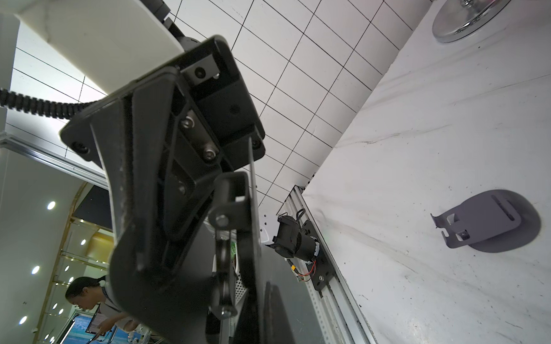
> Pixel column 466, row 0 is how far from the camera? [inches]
about 19.2 inches
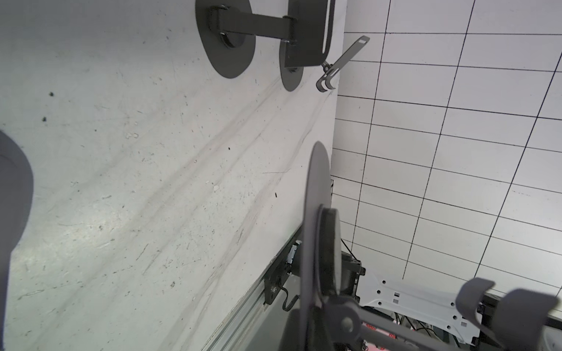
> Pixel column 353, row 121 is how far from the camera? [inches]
about 26.1 inches
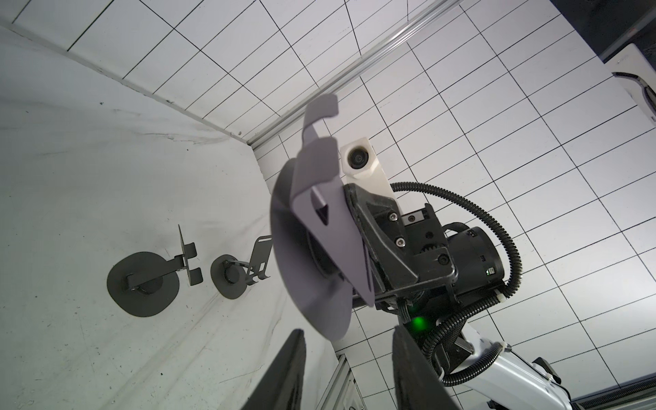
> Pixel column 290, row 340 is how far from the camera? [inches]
about 3.3 inches
